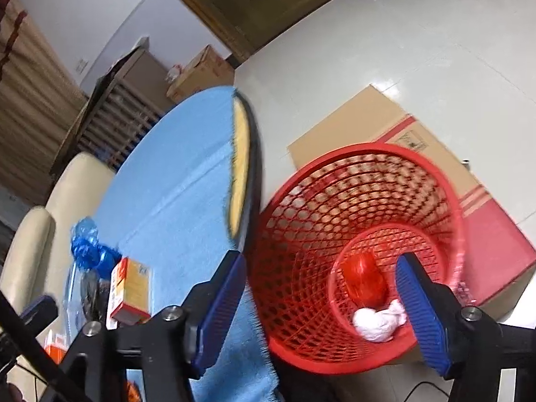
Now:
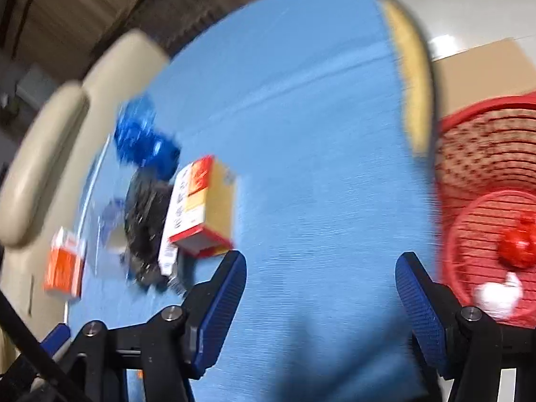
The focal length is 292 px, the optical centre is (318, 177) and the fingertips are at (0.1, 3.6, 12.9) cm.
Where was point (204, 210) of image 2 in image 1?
[124, 293]
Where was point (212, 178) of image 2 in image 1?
[128, 271]
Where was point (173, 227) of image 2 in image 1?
[111, 308]
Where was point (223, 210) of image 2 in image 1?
[140, 292]
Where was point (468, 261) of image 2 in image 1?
[348, 297]
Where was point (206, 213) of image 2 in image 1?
[125, 295]
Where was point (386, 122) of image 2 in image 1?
[220, 213]
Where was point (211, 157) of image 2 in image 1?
[127, 257]
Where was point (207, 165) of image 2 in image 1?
[125, 263]
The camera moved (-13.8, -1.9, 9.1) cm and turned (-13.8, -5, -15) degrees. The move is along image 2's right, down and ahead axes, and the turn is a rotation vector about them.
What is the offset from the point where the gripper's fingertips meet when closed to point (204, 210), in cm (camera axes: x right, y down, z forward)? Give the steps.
Same point in image 1: (124, 293)
Lens distortion: too large to triangulate
Depth ≈ 22.9 cm
Right of the camera ≈ -9.4 cm
Down from the camera ≈ 2.8 cm
Offset = (right, down, depth) - fingertips = (-9.4, 2.8, 22.9) - (0.1, 3.6, 12.9) = (-9.5, -0.8, 10.0) cm
Between the fingers? no
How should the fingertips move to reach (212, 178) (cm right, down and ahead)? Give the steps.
Same point in image 1: (128, 271)
Lens distortion: too large to triangulate
Depth ≈ 25.0 cm
Right of the camera ≈ -9.5 cm
Down from the camera ≈ 0.1 cm
Offset = (right, down, depth) - fingertips = (-9.5, 0.1, 25.0) - (0.1, 3.6, 12.9) = (-9.6, -3.5, 12.1) cm
Between the fingers? no
